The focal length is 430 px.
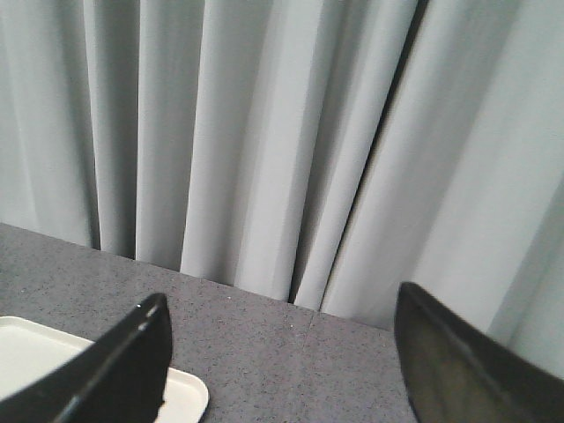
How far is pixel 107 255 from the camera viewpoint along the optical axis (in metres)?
0.72

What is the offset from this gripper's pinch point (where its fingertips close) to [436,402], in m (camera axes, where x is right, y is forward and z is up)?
(0.029, -0.027, -0.009)

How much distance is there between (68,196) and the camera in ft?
2.35

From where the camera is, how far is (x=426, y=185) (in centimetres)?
60.5

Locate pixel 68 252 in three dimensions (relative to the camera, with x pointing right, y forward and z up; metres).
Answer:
(-0.345, 0.715, -0.083)

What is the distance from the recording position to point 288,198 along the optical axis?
61.7 centimetres

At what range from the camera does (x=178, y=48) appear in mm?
609

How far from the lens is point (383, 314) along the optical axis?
69.9 centimetres

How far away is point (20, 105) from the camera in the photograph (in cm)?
65.9

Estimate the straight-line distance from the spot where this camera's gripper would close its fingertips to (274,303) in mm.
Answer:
578

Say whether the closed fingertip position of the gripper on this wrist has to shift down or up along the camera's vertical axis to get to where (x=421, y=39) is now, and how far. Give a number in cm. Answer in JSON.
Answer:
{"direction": "up", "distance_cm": 22.3}

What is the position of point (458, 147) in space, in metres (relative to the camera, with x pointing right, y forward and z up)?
(0.241, 0.587, 0.072)

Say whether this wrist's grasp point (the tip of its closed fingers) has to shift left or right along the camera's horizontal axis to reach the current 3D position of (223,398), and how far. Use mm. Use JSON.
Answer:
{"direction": "left", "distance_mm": 68}

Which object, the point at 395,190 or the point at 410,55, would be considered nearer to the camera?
the point at 410,55

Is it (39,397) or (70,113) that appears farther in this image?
(70,113)

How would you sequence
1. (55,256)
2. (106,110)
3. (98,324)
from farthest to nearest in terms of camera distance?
(55,256), (106,110), (98,324)

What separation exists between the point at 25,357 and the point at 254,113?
41.7 cm

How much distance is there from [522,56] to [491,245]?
0.24m

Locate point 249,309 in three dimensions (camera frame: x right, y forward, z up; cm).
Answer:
(-4.5, 65.7, -16.4)

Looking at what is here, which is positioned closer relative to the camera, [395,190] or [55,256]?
[395,190]

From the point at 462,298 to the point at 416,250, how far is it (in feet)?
0.30

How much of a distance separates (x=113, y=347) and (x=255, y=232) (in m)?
0.59

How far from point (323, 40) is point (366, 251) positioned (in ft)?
0.97

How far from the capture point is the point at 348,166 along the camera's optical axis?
1.915 ft

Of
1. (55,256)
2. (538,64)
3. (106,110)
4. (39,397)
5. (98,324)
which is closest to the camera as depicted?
(39,397)

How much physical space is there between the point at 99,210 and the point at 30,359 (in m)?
0.27

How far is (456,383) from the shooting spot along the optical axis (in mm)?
80
